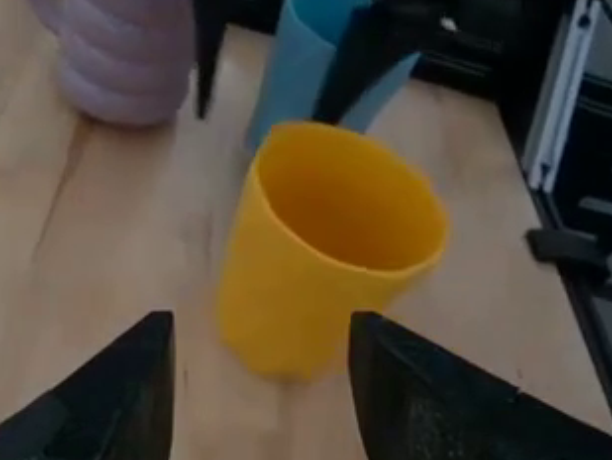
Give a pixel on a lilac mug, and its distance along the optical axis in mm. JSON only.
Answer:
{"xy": [109, 18], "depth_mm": 341}

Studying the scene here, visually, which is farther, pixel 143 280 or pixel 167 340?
pixel 143 280

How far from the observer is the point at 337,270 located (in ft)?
0.841

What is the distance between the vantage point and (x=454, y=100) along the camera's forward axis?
0.580 metres

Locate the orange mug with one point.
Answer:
[337,248]

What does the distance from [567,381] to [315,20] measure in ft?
0.869

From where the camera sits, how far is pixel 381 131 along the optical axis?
1.659 ft

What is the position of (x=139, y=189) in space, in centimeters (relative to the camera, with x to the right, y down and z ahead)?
(-9.9, -2.4, 37.2)

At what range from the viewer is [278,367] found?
12.44 inches

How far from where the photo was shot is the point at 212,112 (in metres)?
0.446

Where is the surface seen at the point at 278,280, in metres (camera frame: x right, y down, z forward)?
(-0.013, 0.021, 0.274)

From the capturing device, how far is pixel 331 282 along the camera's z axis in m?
0.263

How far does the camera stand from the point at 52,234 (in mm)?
326

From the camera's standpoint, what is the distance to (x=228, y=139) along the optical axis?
17.01 inches

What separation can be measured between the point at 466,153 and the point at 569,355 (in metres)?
0.180

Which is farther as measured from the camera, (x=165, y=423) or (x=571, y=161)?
(x=571, y=161)

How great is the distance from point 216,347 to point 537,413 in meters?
0.261

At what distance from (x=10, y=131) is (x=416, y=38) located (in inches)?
9.24
